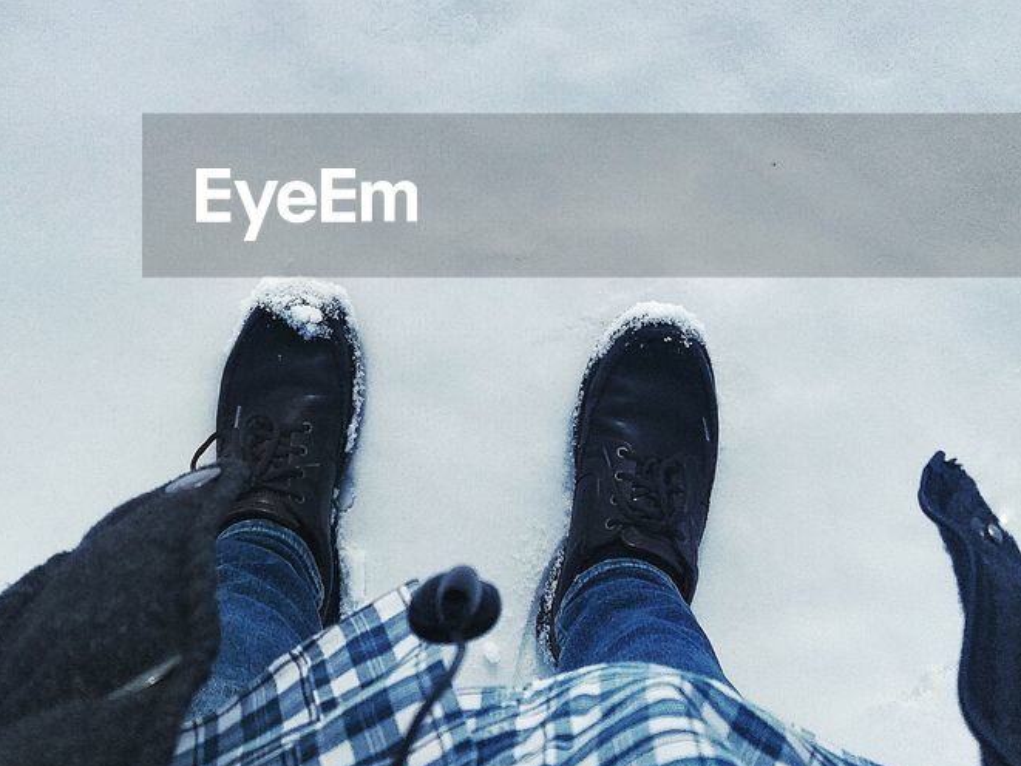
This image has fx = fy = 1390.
Comparing the surface at <590, 87> with the blue jeans, the object at greater depth is the surface at <590, 87>.
The estimated distance from the denim trouser leg at <260, 606> to the surface at <277, 257> is 291 millimetres.
The actual distance between the black leather boot at <638, 457> and the blue jeans at <292, 615> is close to 289 millimetres.
The range from the camera to the surface at <592, 388> is 1078 millimetres.
Relative to the camera, the black leather boot at <638, 457> sits at a depth of 1058 millimetres.
